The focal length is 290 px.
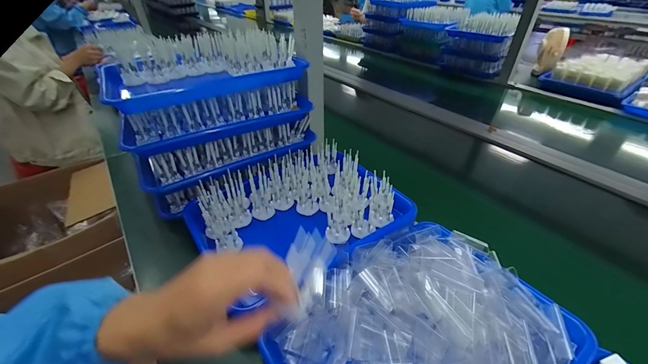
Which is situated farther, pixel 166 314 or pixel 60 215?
pixel 60 215

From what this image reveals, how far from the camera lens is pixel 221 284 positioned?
0.704 feet

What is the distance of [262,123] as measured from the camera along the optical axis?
533 millimetres

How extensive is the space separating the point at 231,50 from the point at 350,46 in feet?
4.166

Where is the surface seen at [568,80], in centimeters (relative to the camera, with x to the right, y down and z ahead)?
(81.9, -34.1, 98.4)

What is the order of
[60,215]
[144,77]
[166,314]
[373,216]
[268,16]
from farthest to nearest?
1. [268,16]
2. [60,215]
3. [144,77]
4. [373,216]
5. [166,314]

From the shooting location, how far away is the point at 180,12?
7.145 ft

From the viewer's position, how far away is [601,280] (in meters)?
0.924

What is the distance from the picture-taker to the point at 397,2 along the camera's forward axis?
1334mm

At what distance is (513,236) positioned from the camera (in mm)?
1077

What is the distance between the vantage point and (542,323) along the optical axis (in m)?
0.331

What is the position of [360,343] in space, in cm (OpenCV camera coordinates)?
(4.2, 18.7, 33.3)

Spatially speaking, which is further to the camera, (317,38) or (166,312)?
(317,38)

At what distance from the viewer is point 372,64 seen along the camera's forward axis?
163.9 centimetres

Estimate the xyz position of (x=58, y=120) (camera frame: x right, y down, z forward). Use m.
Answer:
(-0.952, -0.221, 1.015)

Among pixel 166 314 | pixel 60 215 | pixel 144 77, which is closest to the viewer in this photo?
pixel 166 314

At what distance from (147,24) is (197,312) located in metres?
1.993

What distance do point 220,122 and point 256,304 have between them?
1.230ft

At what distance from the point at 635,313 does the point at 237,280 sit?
3.880 feet

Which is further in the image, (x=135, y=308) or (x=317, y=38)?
(x=317, y=38)

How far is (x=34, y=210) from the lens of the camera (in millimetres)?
930

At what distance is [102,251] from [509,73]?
1.428 meters

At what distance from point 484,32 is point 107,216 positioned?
1.400 meters
